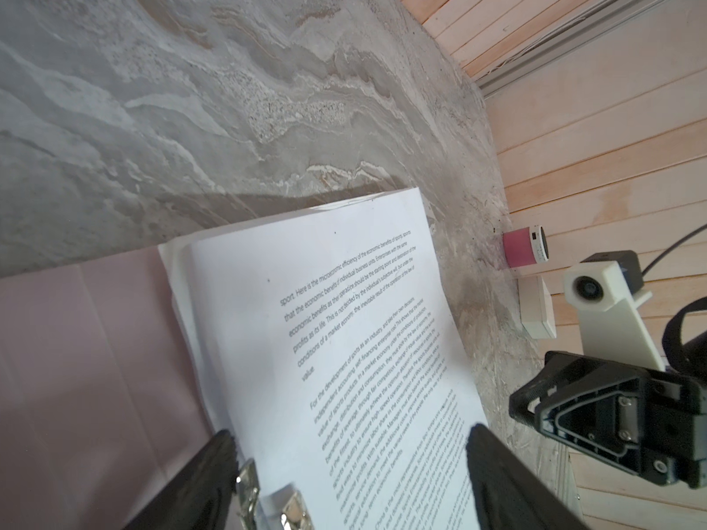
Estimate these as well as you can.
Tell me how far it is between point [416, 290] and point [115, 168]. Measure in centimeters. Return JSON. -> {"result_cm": 19.1}
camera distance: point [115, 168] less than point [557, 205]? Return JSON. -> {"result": true}
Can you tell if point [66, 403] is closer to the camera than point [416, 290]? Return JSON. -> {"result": true}
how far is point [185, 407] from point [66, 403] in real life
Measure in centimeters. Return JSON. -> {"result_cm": 3.2}
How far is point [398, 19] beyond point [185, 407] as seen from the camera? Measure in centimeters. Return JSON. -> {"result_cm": 22.3}
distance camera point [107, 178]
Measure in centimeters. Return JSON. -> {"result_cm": 9.7}
